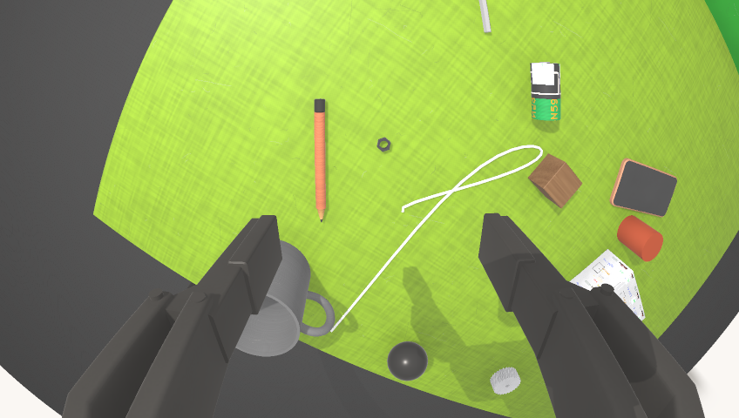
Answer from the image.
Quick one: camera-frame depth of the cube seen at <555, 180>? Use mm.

It's about 332 mm away.

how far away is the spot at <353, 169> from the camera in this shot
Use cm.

Around 36.0 cm.

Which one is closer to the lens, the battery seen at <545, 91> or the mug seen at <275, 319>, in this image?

The closer one is the battery.

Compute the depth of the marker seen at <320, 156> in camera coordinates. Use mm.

The depth is 341 mm.

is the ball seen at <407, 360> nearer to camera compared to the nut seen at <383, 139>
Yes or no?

No.

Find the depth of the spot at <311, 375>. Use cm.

About 178.1 cm from the camera.

